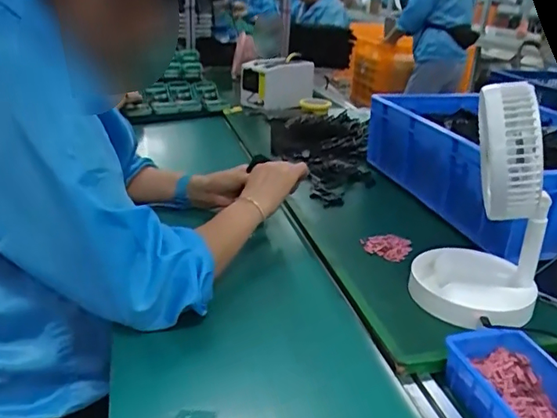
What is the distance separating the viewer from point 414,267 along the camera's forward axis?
0.698m

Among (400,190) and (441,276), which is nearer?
(441,276)

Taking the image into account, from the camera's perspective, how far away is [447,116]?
40.20 inches

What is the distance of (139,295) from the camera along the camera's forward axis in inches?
23.15

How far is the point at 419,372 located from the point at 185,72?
1109 millimetres

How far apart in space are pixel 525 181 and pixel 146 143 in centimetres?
100.8

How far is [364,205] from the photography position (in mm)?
975

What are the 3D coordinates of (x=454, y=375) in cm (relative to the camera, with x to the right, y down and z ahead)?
(18.8, 17.7, 55.7)

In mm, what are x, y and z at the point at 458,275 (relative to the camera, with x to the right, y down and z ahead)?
(241, 90, 700)

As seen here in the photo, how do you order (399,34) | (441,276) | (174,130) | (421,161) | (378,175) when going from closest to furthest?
1. (441,276)
2. (421,161)
3. (378,175)
4. (174,130)
5. (399,34)

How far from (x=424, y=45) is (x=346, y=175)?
1244mm

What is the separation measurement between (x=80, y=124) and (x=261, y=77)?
0.822 metres

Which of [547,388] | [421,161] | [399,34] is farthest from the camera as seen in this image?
[399,34]

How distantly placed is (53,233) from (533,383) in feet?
1.784

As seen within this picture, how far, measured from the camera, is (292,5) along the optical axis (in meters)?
1.753

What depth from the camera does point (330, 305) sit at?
0.764m

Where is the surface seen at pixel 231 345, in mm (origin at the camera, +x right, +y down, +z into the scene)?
(-64, 185, 714)

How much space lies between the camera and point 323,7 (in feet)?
6.812

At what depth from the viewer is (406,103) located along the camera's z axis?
3.179 ft

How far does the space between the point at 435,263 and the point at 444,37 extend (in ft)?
5.049

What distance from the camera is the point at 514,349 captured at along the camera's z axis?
0.568 metres

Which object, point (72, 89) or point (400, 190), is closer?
point (72, 89)

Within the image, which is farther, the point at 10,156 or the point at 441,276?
the point at 441,276
